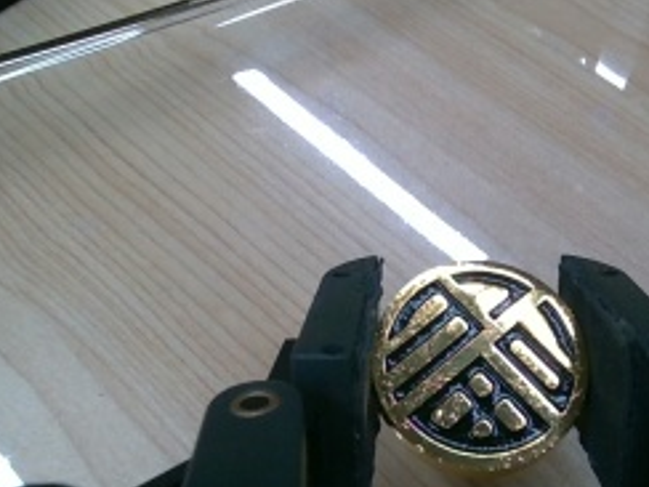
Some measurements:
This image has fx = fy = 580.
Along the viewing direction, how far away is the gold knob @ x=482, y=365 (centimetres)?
7.6 cm.
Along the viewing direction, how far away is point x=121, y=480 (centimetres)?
12.7 cm.
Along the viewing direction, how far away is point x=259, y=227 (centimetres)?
14.9 cm.
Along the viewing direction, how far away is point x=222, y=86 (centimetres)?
17.3 cm.
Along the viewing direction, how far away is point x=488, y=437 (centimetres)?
7.2 cm.
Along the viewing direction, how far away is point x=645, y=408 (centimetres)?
6.3 cm.
